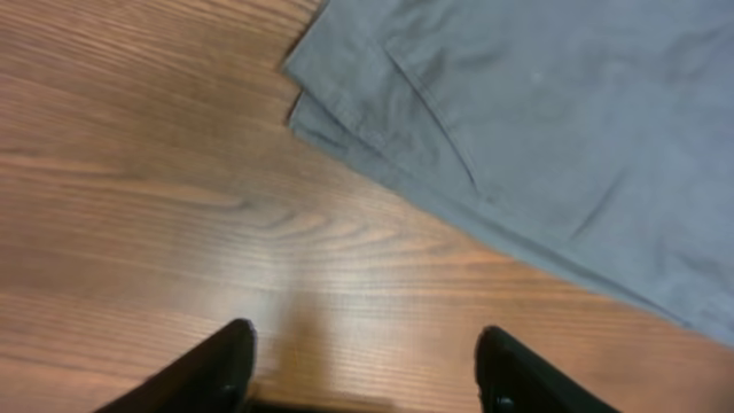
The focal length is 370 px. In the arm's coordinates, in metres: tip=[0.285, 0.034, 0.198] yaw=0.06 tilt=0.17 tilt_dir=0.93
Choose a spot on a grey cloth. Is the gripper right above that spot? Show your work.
Grey cloth: pixel (533, 113)
Spot straight below the gripper: (337, 163)
Gap right in the picture: about 0.161 m
Gap up in the picture: about 0.039 m
Picture right, in the arm's axes = (cos(yaw), sin(yaw)) = (cos(0.06), sin(0.06)) = (0.998, 0.060)
Picture up, in the arm's axes = (-sin(yaw), cos(yaw)) = (-0.060, 0.998)
Move = gap right * picture right + gap up * picture up = 0.161 * (0.998, 0.060) + 0.039 * (-0.060, 0.998) = (0.158, 0.049) m
Goal = tip + move = (0.285, 0.034) + (0.158, 0.049) = (0.443, 0.083) m
Length of the move = sqrt(0.158^2 + 0.049^2) = 0.165 m
Lined up (within 0.02 m)? 0.165 >= 0.02, so no
